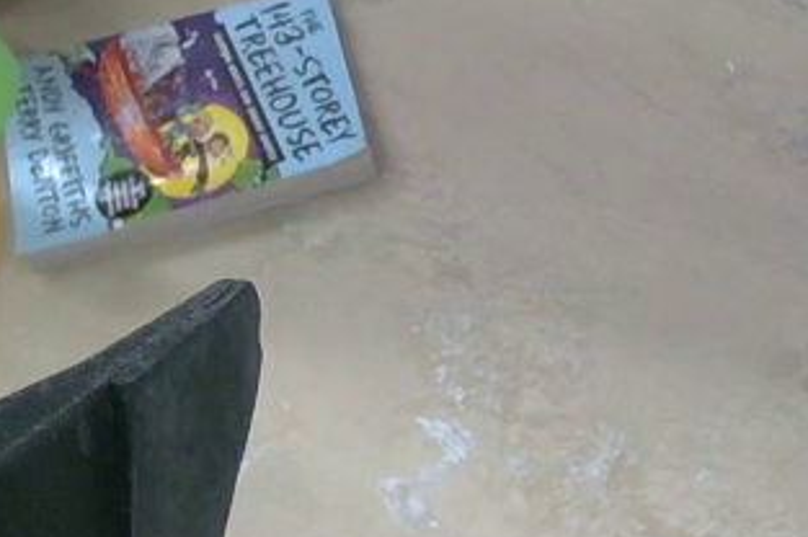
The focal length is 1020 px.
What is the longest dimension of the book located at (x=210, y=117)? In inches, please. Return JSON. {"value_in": 7.8}
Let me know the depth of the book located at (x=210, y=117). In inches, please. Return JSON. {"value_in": 23.0}
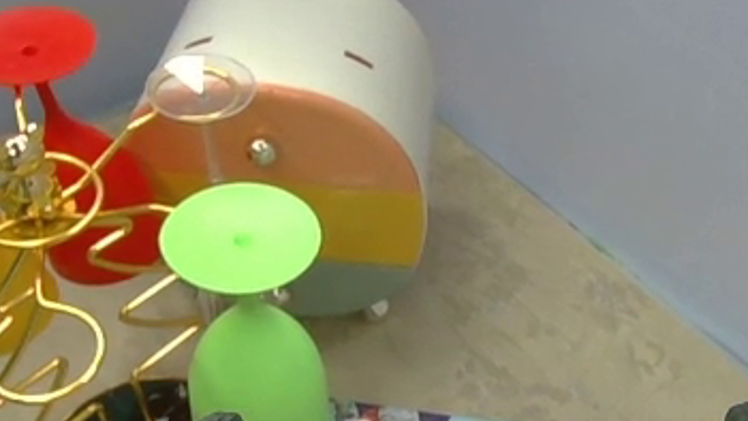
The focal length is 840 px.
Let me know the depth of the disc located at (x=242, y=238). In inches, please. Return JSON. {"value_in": 16.2}
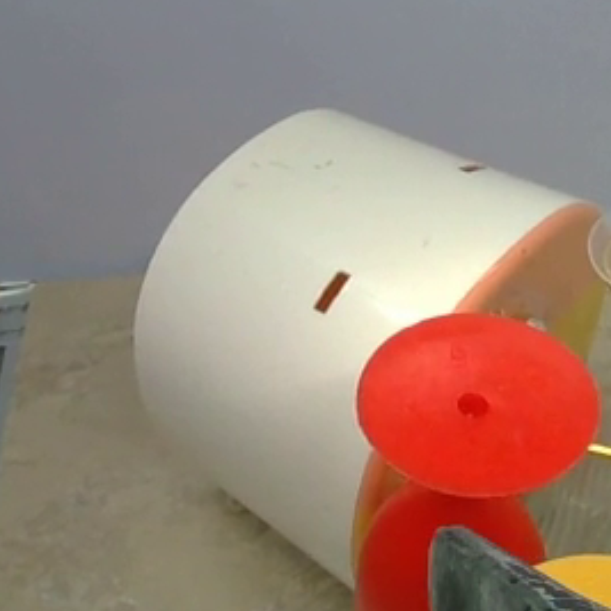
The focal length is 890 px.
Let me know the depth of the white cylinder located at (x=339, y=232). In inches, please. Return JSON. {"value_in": 17.0}
